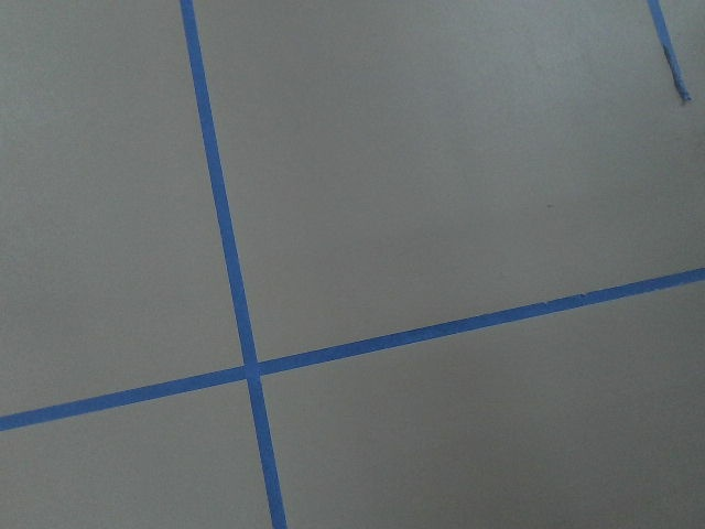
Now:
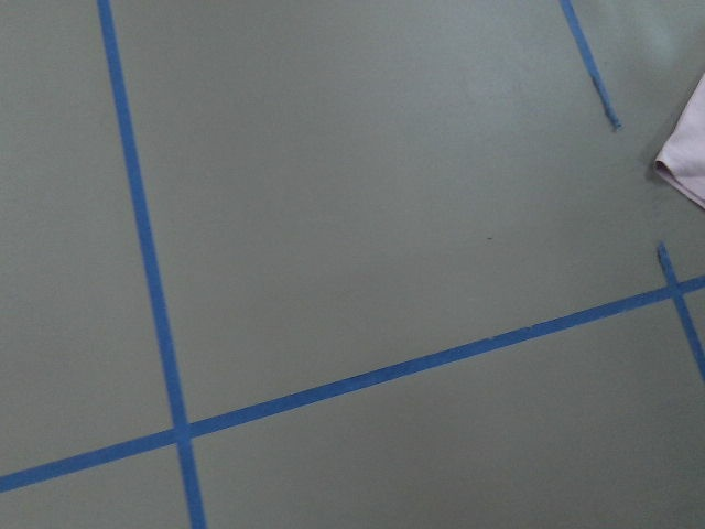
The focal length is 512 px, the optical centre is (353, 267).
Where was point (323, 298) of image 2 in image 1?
[385, 255]
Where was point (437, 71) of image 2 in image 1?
[507, 37]
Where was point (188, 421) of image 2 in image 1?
[258, 360]
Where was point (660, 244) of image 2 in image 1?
out of view
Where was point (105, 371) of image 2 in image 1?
[184, 311]
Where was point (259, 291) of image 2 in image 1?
[325, 245]
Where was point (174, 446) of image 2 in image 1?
[245, 382]
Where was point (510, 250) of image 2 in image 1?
[569, 218]
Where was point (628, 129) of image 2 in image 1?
[698, 102]
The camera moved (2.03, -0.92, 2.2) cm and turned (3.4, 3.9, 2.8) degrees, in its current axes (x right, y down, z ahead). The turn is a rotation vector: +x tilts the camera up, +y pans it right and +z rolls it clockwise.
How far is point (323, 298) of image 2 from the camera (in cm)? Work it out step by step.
In image 1: (385, 255)
Lens distortion: small
Without the rotation = (385, 255) rotated by (-3.4, -3.9, -2.8) degrees = (350, 285)
Shift in x = 350 - 323 = 27 px
Pixels from centre = 350 - 353 = -3 px
Depth = (focal length * move right - pixels from centre * move ahead) / shift = (512 * 2.03 - (-3) * 2.2) / 27 = (1039.36 - (-6.6)) / 27 = 1045.96 / 27 = 38.7 cm
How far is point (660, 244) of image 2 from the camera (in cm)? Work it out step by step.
In image 1: out of view, so can't triangulate
Depth ≈ 43.4 cm
